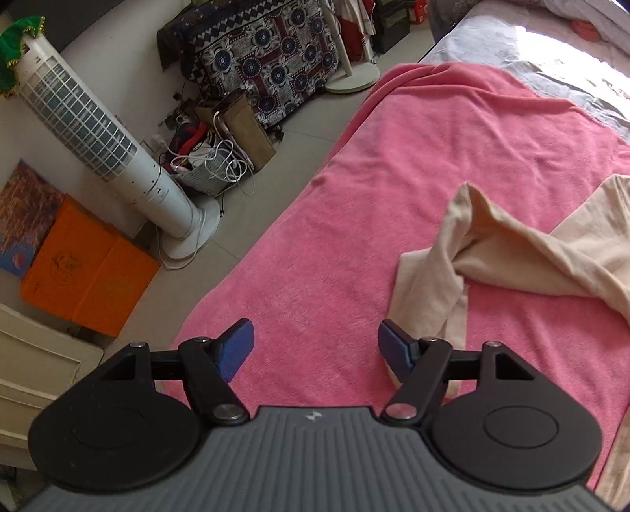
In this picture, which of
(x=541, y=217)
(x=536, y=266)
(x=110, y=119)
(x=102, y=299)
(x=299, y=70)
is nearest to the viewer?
(x=536, y=266)

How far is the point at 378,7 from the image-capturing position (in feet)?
3.650

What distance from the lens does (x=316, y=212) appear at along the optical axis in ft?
0.902

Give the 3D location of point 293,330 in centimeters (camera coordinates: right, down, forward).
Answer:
(-1.8, 5.7, 22.6)

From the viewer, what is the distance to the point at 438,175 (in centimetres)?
26.9

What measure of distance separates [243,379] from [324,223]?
0.502 feet

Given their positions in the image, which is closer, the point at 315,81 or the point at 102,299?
the point at 102,299

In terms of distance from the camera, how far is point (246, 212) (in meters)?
1.078

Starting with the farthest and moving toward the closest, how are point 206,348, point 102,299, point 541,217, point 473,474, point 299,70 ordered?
point 299,70
point 102,299
point 541,217
point 206,348
point 473,474

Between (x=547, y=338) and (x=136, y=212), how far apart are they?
1.353 metres

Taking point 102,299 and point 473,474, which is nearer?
point 473,474

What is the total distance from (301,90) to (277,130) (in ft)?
0.773

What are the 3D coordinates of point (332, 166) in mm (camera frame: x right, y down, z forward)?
(17, -98, 305)

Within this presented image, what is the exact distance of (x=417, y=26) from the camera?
1442mm

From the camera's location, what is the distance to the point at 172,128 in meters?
1.022

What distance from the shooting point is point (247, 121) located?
98.7 centimetres

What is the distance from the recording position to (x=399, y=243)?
241 millimetres

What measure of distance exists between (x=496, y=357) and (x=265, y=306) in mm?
191

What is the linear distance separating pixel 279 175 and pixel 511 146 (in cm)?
94.0

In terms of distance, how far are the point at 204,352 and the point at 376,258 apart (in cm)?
17.4

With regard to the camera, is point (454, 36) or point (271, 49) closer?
point (454, 36)

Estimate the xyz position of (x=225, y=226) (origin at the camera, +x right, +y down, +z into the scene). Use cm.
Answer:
(-34.8, -11.9, 107.9)

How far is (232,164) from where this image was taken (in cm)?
103.8
